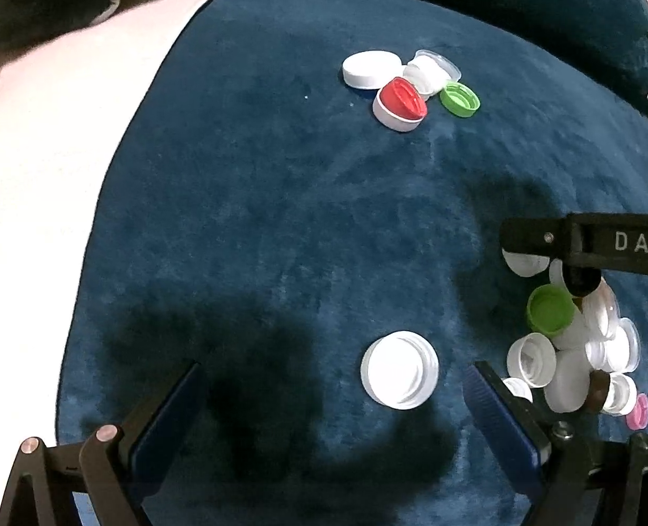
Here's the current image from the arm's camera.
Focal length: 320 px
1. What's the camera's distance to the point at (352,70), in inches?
~7.4 inches
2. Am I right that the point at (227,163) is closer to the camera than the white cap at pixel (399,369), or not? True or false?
false
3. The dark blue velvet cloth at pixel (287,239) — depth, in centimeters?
~15.2 centimeters
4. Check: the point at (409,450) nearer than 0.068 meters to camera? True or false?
false
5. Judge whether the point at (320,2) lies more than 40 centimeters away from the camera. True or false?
false
